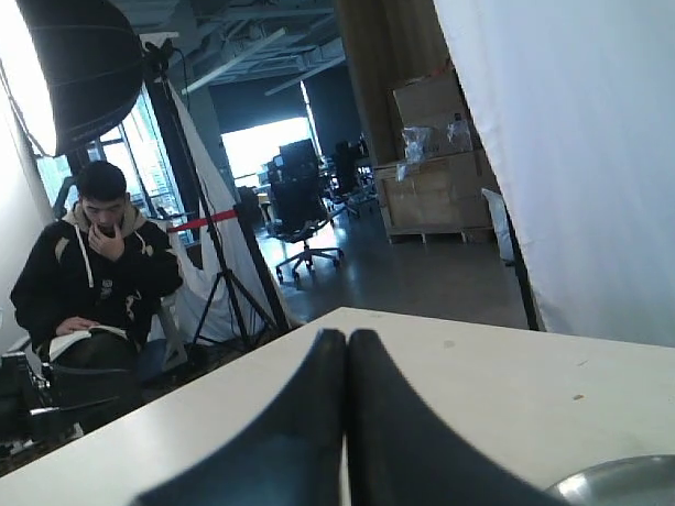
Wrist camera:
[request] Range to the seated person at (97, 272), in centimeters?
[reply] About 205.6 cm.
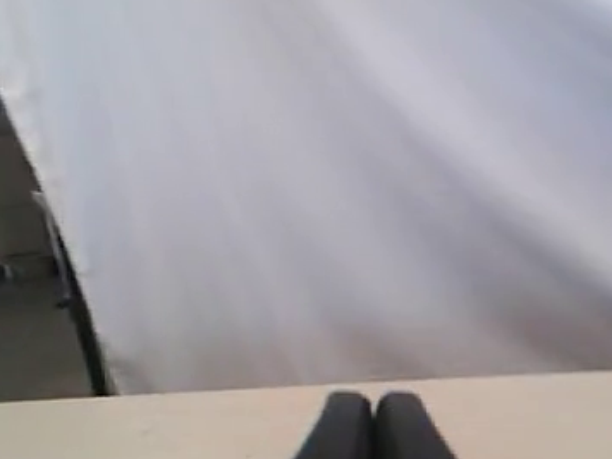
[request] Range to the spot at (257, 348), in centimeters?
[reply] About 103.8 cm.
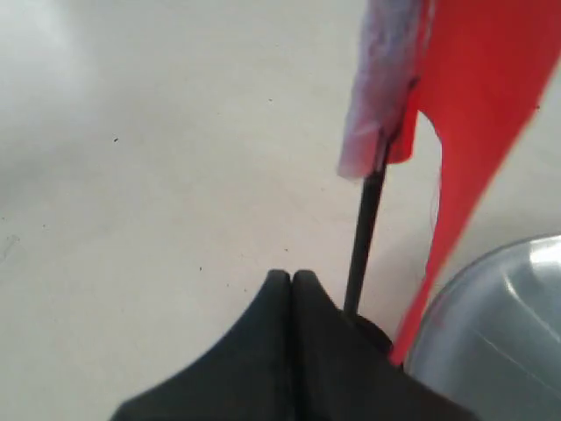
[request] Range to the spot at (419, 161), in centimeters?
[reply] About 33.4 cm.
